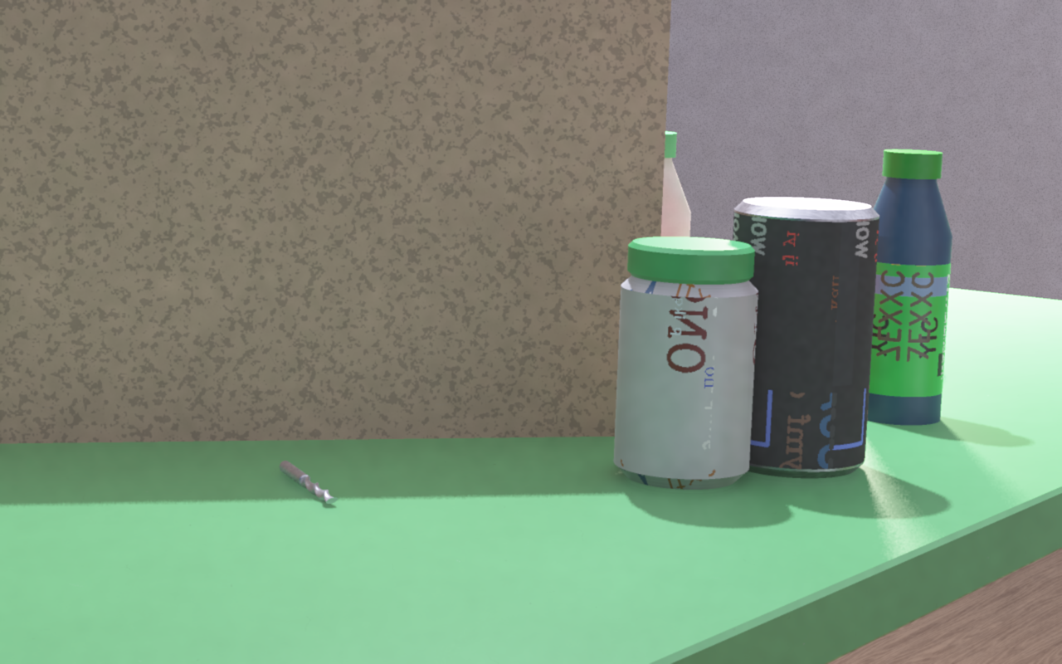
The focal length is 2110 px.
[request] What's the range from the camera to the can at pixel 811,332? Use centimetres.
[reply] 94.2
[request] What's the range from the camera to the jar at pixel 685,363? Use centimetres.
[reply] 91.0
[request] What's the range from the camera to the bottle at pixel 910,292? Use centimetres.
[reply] 108.1
